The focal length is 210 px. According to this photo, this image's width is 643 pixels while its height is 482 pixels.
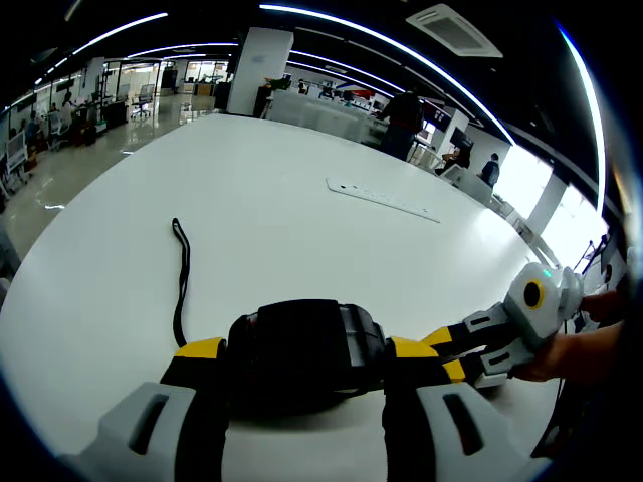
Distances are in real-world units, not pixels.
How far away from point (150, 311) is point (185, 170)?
0.266 m

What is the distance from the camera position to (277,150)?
483 millimetres

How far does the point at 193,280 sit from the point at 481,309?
39.6cm

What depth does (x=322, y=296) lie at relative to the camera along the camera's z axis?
197mm

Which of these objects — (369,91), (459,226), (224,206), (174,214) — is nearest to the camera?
(174,214)

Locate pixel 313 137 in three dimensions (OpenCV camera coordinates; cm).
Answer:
(-0.2, -40.3, 72.0)

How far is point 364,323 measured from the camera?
8.8 cm

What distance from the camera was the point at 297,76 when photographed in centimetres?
480.0

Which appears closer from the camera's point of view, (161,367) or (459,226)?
(161,367)

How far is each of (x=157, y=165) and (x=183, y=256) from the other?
10.06 inches

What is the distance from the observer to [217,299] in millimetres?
160

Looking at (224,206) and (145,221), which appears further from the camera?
(224,206)

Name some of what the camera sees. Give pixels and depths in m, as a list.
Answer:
- black tape measure case (302,350): 0.073 m
- white power strip (381,200): 0.420 m

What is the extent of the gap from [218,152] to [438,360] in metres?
0.481

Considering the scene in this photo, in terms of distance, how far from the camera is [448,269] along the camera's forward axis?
30.5 centimetres

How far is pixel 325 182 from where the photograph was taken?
404 mm

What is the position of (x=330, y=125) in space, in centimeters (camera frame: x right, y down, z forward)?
(7.3, -55.8, 87.2)

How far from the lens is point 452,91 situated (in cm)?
355.7
